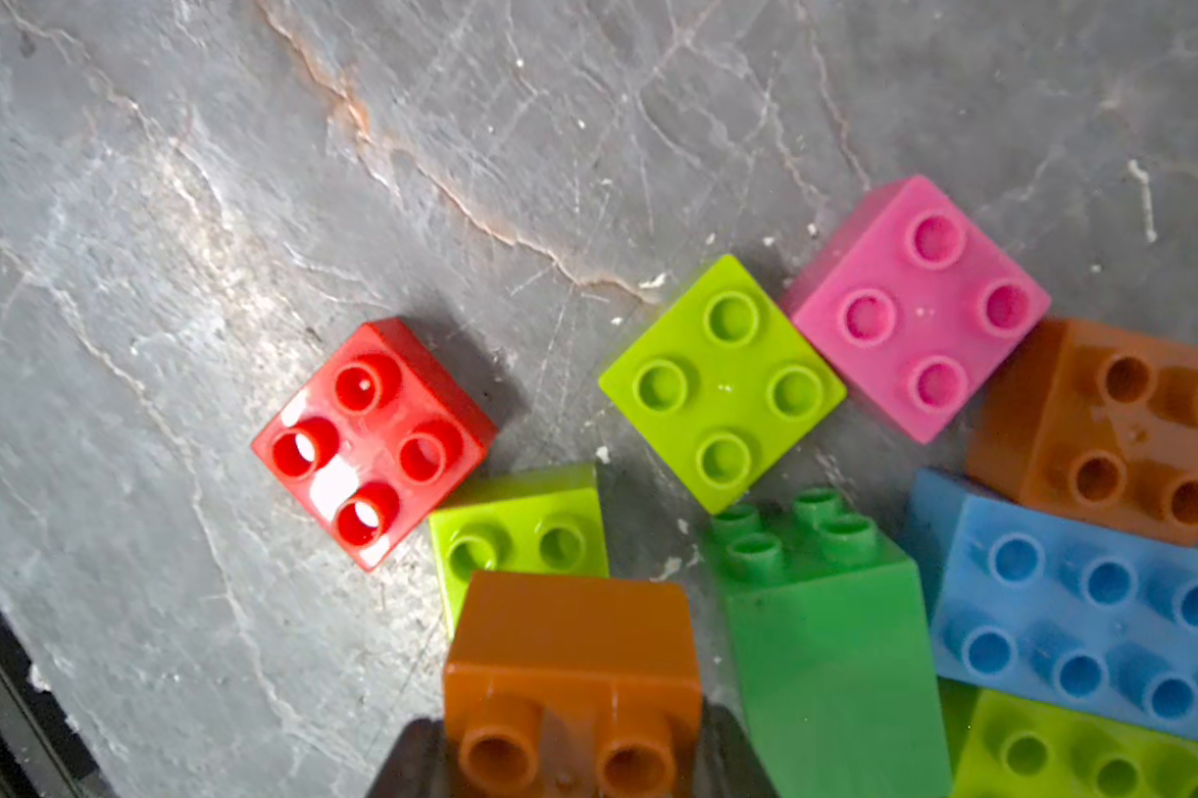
If the longer blue brick near x=1110, y=624 were pushed toward the left edge of the photo, would it get horizontally farther from the green brick near x=722, y=386?
No
Would moving the gripper leftward in the image take it from the longer blue brick near x=1110, y=624 toward the green brick near x=722, y=386?
Yes
Treating the picture as a map oriented with north at the top, which is further south: the longer blue brick near x=1110, y=624 or the green brick near x=722, y=386?
The longer blue brick
